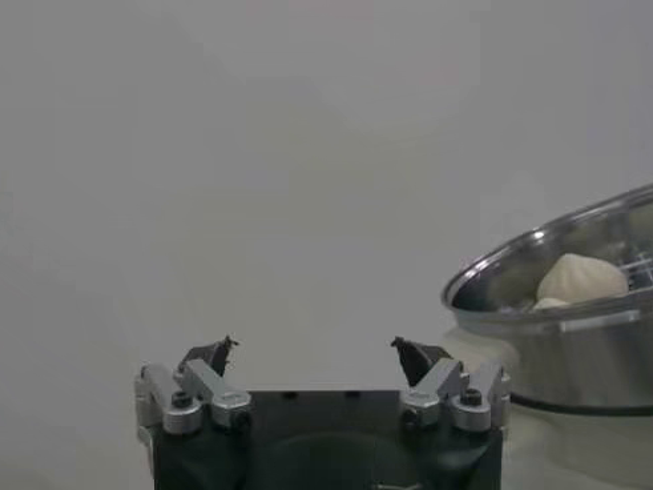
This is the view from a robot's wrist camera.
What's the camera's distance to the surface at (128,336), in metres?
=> 0.607
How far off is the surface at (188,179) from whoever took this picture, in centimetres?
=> 59.5
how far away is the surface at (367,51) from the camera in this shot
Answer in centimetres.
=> 61.0
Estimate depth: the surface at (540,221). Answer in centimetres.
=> 66.1
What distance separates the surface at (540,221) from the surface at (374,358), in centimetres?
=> 31.3
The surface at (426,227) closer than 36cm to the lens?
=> no
